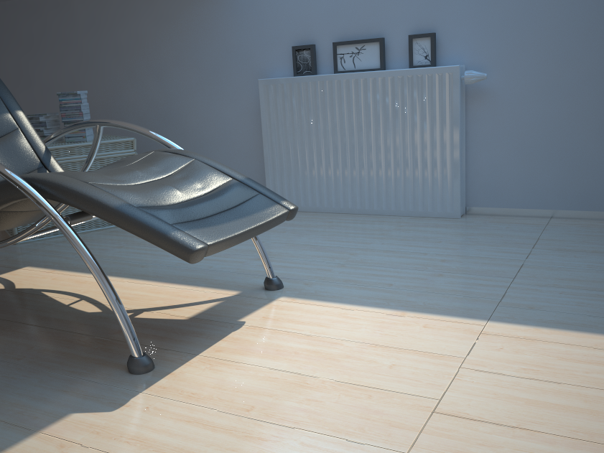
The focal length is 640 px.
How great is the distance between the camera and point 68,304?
7.92ft

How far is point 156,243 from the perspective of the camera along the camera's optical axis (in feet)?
5.79

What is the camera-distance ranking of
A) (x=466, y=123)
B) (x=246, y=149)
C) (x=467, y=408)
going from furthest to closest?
1. (x=246, y=149)
2. (x=466, y=123)
3. (x=467, y=408)

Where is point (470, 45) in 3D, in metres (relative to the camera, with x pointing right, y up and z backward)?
(0.87, 0.94, -3.32)

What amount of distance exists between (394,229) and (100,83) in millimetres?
2515

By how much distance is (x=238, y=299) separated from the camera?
236 centimetres

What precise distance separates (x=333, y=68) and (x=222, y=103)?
2.66 feet

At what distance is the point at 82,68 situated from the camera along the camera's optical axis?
4.59m

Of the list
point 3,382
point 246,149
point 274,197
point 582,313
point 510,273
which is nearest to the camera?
point 3,382

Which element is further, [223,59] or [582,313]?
[223,59]

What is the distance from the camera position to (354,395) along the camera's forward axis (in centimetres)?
159

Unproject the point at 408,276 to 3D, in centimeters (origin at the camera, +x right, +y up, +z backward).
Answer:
(42, -20, -250)

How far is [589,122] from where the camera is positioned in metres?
3.14

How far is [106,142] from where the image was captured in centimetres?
364

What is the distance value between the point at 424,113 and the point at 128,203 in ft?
6.53

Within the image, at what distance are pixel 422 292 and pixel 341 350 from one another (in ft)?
1.87

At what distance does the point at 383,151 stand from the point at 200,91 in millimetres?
1357

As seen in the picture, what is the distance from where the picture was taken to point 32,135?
278 cm

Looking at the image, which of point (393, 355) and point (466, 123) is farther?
point (466, 123)

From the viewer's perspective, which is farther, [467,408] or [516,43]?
[516,43]

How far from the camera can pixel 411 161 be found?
3479mm

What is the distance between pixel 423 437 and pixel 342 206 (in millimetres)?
2413

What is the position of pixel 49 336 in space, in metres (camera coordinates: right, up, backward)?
(-0.84, -0.37, -2.11)
